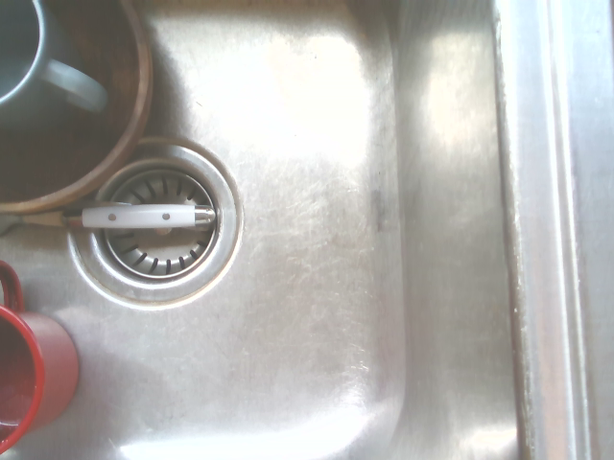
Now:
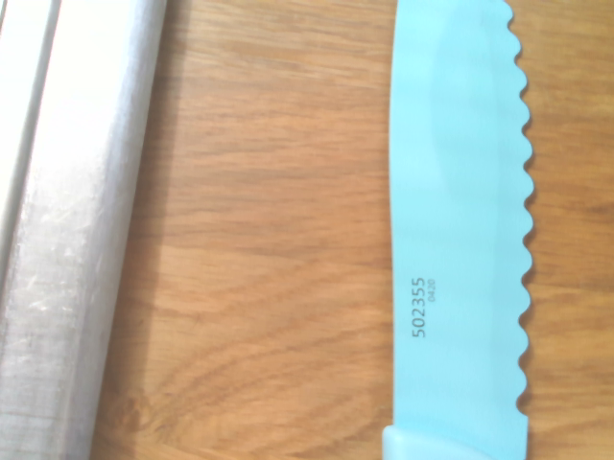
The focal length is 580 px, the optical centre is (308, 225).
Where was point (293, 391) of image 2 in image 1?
out of view
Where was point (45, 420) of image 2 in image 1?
out of view
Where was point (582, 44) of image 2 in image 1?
out of view
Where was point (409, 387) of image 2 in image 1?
out of view
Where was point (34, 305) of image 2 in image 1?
out of view
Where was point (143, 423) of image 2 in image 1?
out of view
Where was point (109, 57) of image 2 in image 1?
out of view
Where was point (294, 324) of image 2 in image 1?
out of view
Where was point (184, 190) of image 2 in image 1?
out of view
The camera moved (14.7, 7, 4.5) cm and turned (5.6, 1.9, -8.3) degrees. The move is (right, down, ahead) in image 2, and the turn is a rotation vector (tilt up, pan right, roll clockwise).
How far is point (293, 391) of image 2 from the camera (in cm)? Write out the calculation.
In image 1: out of view, so can't triangulate
Estimated depth ≈ 14.6 cm
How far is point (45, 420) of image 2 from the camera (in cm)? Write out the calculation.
In image 1: out of view, so can't triangulate
Estimated depth ≈ 13.2 cm
